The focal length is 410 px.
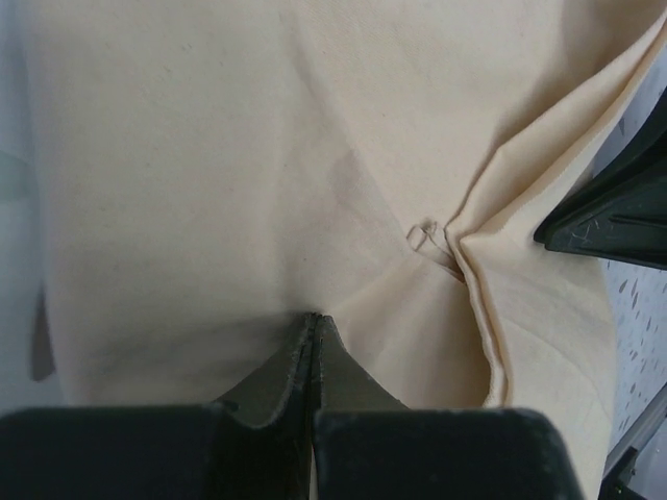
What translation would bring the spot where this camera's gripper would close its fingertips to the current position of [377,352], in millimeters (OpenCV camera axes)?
(24, 19, 28)

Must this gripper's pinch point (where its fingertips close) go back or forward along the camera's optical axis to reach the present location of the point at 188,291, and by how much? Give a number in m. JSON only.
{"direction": "back", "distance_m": 0.031}

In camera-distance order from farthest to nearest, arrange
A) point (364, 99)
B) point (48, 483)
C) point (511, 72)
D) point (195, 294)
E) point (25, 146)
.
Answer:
point (511, 72) > point (364, 99) > point (195, 294) > point (25, 146) > point (48, 483)

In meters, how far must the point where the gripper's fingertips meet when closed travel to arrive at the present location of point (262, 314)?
0.023

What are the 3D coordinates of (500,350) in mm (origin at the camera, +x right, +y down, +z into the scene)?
(81, 49, 205)

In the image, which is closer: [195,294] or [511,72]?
[195,294]

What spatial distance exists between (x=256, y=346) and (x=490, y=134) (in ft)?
0.476

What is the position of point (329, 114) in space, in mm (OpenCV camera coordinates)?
(-3, -46, 134)

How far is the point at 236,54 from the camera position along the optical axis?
0.360 feet

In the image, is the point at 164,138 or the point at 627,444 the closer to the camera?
the point at 164,138

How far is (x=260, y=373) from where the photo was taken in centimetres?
9.2

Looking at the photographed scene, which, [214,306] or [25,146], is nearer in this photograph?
[25,146]

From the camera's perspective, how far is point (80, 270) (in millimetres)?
101

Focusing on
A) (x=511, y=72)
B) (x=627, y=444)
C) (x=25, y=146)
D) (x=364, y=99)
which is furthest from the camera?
(x=627, y=444)

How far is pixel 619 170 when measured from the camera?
9.08 inches

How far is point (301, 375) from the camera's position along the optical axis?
0.091m

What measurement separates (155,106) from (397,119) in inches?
3.45

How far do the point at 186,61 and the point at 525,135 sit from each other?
0.167 metres

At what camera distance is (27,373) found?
3.94 inches

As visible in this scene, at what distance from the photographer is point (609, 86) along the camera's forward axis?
8.92 inches

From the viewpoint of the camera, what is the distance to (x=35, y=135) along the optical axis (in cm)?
9.0

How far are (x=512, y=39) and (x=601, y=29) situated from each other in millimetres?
89

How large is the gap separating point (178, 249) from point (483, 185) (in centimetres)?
14.5

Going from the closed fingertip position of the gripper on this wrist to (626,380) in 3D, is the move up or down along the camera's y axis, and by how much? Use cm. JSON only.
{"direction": "down", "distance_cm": 13.8}

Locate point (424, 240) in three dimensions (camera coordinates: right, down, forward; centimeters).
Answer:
(3.8, -0.6, 18.2)

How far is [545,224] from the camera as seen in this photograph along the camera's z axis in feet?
0.772

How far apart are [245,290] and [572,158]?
0.614ft
